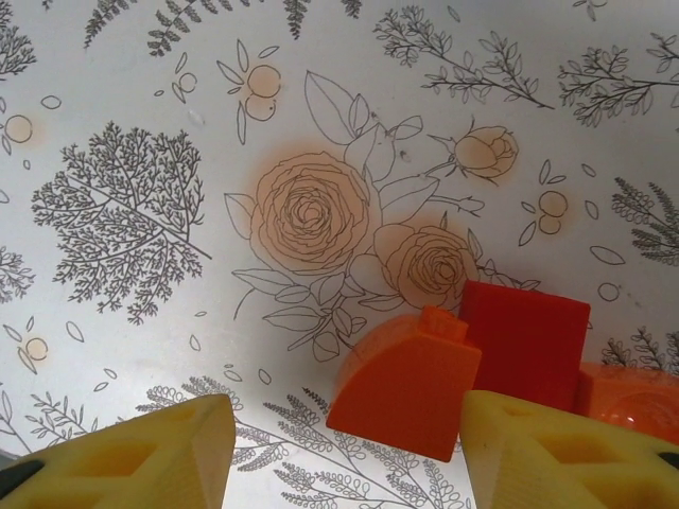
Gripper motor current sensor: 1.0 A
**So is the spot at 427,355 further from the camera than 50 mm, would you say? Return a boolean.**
True

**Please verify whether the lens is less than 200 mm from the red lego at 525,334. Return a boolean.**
True

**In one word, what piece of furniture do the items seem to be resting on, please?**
Table

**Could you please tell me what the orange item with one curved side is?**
A toy block

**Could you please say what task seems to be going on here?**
The gripper seems to be moving in to pick up a toy block.

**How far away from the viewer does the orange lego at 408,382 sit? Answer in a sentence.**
The depth is 103 mm.

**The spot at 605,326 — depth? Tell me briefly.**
Somewhere near 128 mm.

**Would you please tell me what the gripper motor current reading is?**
The gripper motor current reads 1.0 A.

